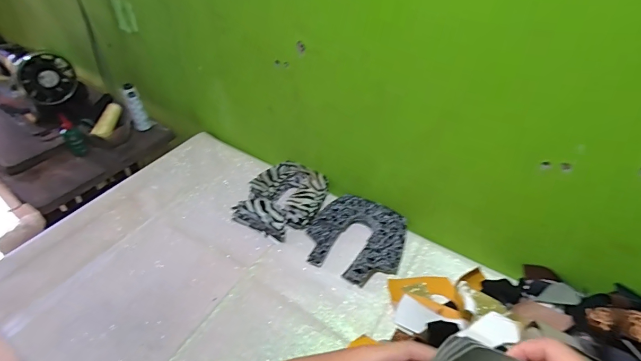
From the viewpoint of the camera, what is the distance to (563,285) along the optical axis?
1.970 feet

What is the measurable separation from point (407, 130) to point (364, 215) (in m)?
0.21

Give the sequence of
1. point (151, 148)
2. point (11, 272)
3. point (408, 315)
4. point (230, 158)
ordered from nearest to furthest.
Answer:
point (408, 315), point (11, 272), point (230, 158), point (151, 148)

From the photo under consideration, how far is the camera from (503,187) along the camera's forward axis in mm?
615

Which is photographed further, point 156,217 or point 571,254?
point 156,217

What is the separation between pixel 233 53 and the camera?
2.602 feet

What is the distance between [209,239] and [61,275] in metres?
0.28

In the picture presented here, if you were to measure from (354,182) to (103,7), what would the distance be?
3.101ft

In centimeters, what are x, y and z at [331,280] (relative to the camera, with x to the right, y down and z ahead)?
(2.2, 19.3, 69.1)

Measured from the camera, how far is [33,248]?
28.95 inches

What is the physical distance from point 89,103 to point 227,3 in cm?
58.5

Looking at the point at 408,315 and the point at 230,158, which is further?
the point at 230,158

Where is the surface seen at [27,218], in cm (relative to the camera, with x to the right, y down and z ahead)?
(-127.6, 16.8, 155.3)

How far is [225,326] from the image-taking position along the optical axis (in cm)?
62.6

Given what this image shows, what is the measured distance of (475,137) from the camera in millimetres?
595

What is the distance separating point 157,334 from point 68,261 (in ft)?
0.89

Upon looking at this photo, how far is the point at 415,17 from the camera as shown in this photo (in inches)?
21.38

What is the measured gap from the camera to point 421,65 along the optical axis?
58.6cm

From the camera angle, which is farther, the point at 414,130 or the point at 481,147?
the point at 414,130

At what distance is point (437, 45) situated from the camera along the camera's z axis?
1.793 ft

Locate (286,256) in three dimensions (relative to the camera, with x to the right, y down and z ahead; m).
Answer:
(-0.070, 0.156, 0.736)

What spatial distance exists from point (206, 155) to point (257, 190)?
22.2 cm

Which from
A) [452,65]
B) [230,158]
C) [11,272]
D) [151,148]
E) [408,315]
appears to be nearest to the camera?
[452,65]
